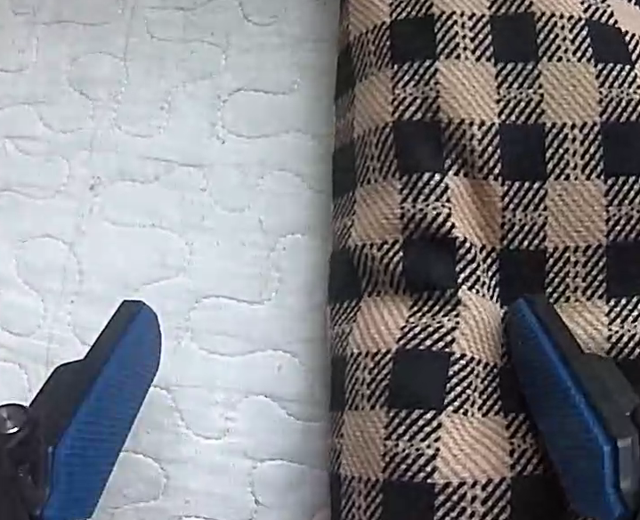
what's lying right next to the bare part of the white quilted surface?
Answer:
a checked piece of cloth is lying to the right of it.
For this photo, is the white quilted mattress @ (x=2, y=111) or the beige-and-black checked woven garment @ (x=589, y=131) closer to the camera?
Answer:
The beige-and-black checked woven garment
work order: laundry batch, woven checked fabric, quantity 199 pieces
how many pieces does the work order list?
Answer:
199 pieces
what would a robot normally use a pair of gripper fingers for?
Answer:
they're for grabbing and holding things so they can be picked up or moved.
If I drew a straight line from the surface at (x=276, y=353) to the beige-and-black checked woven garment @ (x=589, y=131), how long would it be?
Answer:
9.9cm
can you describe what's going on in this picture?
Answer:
a gripper with two blue-padded fingers is hovering over a pale quilted surface with wavy stitching. a beige and black checked fabric covers the right side, with a few creases in it.
